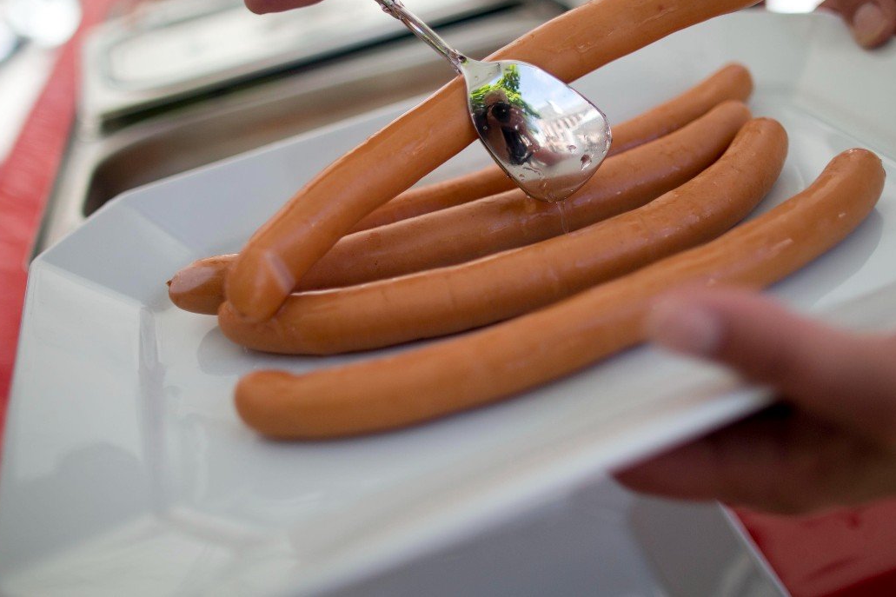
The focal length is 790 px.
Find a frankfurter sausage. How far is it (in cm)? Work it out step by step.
Location: (556, 323)
Edge pixels: (267, 434), (880, 189)
Apparent span = sqrt((880 - 267)^2 + (434 - 189)^2) = 660 px
Physical span: about 18.0 cm
Depth = focal length * physical span / apparent span = 790 * 18.0 / 660 = 21.5 cm
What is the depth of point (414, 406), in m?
0.210
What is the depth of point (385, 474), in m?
0.205
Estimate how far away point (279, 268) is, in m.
0.231
